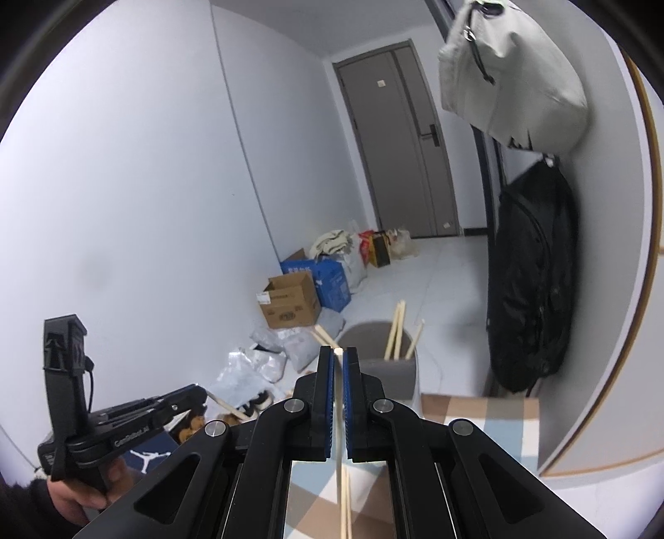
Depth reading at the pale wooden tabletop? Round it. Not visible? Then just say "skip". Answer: skip
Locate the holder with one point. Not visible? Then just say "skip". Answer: (386, 367)
